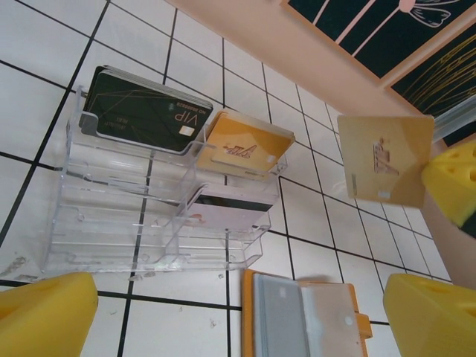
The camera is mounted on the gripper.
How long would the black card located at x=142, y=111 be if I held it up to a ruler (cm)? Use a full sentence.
The object referred to as the black card located at x=142, y=111 is roughly 8.7 centimeters long.
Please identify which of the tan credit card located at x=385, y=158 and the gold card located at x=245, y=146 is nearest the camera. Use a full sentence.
Of the tan credit card located at x=385, y=158 and the gold card located at x=245, y=146, the one in front from the camera's view is the tan credit card.
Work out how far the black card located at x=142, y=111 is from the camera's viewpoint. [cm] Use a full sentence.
Relative to the camera, the black card located at x=142, y=111 sits at a depth of 21.7 centimeters.
